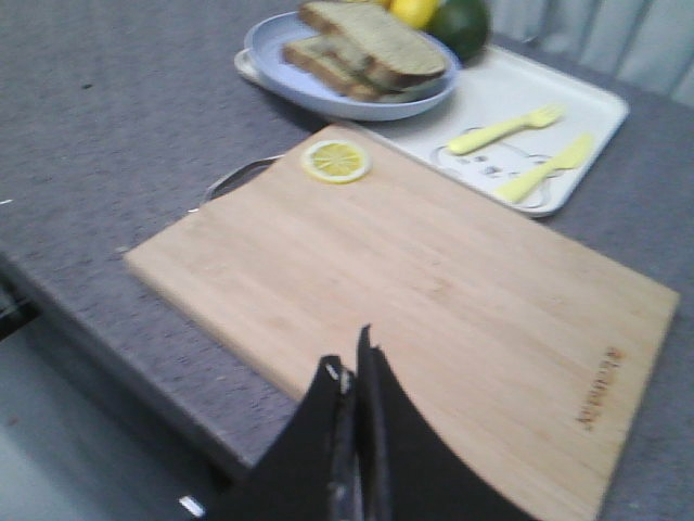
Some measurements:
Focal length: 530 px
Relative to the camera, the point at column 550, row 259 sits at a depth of 41 centimeters.
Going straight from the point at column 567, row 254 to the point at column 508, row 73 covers 32 centimeters.
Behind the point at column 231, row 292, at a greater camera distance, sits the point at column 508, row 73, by 29 centimeters.
